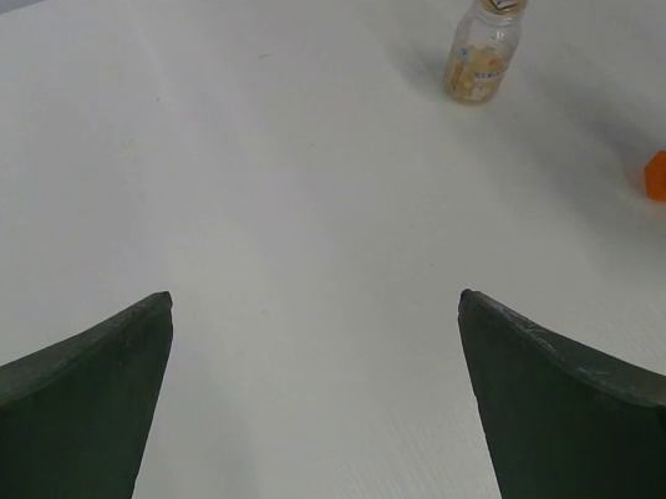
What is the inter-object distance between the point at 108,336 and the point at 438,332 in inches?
10.94

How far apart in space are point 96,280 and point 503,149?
34.9 centimetres

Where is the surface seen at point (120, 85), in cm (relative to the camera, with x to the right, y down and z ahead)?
(-19.8, -15.3, 44.3)

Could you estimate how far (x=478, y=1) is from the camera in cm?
36.7

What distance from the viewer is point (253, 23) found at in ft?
1.573

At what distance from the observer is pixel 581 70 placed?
18.13 inches

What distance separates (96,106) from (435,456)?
403 millimetres

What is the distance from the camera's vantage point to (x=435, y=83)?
1.479 feet

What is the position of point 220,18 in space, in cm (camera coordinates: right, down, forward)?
(-11.3, -23.2, 48.1)

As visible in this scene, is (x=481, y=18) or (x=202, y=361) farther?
(x=481, y=18)

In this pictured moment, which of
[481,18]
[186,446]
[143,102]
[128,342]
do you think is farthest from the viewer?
[143,102]

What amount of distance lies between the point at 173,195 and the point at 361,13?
0.268 meters

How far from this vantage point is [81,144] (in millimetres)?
415

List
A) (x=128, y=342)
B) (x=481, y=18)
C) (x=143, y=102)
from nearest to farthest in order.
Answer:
(x=128, y=342) < (x=481, y=18) < (x=143, y=102)

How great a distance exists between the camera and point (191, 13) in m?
0.483

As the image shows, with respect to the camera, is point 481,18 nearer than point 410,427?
No

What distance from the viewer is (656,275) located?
375mm

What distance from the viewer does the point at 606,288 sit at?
0.370m

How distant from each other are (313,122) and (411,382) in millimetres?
235

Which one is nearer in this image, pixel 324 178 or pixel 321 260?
pixel 321 260

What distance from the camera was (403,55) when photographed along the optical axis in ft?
1.526

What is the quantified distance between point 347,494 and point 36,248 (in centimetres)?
29.6

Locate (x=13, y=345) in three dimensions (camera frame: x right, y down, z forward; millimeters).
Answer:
(-231, 69, 342)
